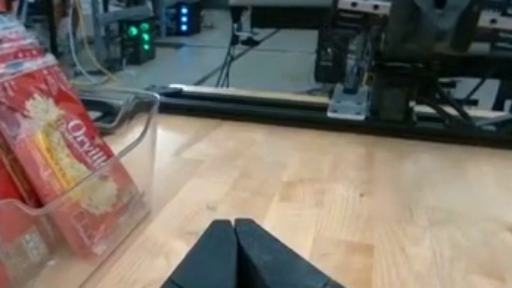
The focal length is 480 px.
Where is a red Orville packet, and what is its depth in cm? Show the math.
Pixel: (33, 105)
Edge pixels: (9, 70), (113, 231)
Apparent size = √((113 − 9)² + (231 − 70)²) = 192 px
True size ≈ 15.8 cm
Depth = focal length × true size / apparent size = 480 × 15.8 / 192 = 39.5 cm
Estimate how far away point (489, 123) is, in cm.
59.2
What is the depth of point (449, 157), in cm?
56.9
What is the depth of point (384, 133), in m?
0.634
